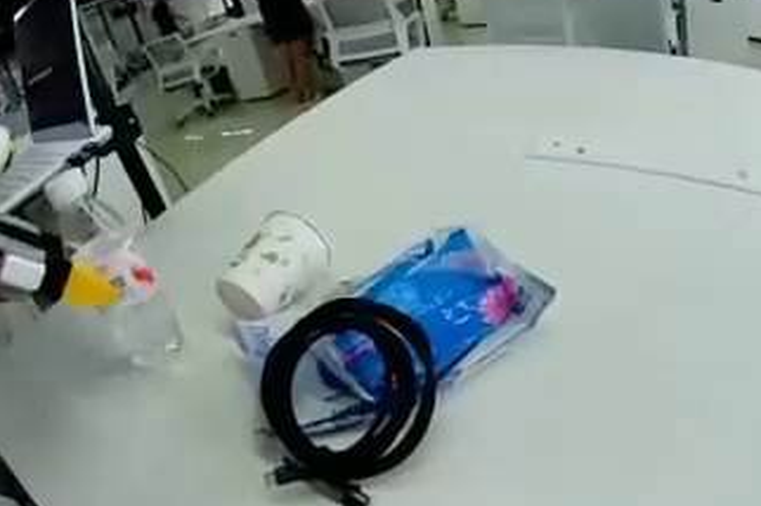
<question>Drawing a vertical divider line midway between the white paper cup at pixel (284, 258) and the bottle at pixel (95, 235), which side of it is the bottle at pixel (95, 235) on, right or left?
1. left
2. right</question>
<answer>1.</answer>
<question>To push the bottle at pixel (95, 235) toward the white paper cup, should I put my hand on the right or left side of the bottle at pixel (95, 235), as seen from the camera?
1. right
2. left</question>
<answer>2.</answer>
